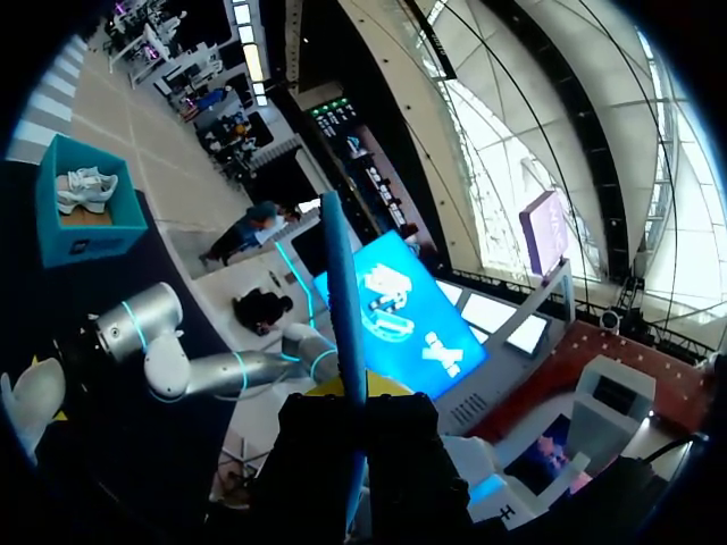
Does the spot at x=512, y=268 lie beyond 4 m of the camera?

yes

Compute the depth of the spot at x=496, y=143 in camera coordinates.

4.01 m, roughly.

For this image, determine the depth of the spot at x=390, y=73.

I'd say 4.13 m.

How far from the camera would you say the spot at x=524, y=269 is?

Looks like 4.40 m.

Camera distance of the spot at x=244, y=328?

The spot at x=244, y=328 sits about 2.77 m away.

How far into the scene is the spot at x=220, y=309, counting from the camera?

About 2.45 m from the camera.

